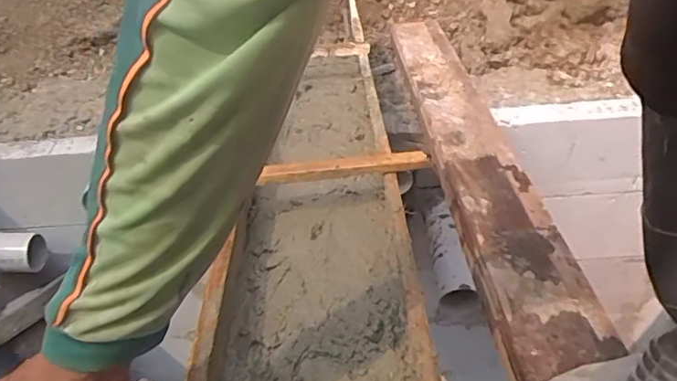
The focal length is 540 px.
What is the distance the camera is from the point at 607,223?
4.200 ft

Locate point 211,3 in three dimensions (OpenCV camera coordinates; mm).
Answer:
(-59, -87, 249)

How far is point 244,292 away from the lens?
655 mm

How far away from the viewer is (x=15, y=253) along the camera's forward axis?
1.141m

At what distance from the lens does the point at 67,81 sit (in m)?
1.431

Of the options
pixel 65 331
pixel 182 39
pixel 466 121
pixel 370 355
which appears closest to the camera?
pixel 182 39

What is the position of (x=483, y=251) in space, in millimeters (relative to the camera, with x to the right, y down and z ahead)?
(199, 84, 750)

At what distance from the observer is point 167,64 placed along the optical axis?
0.892 feet

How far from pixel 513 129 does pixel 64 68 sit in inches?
47.46

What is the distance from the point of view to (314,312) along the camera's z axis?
24.70 inches

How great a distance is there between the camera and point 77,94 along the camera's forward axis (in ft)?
4.521

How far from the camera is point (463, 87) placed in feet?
3.776

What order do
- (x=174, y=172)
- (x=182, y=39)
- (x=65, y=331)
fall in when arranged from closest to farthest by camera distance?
(x=182, y=39)
(x=174, y=172)
(x=65, y=331)

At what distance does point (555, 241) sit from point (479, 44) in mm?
777

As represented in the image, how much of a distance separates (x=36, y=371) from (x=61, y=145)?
923 millimetres

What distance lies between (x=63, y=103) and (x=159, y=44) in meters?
1.237

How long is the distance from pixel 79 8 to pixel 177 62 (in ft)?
5.245

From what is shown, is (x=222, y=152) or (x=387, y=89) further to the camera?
(x=387, y=89)

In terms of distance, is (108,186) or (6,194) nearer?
(108,186)

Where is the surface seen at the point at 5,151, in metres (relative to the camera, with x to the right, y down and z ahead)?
(-0.741, -0.087, 1.169)

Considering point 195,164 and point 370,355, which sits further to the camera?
point 370,355

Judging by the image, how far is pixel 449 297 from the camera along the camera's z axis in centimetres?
102.5

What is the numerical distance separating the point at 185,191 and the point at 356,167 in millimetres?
438
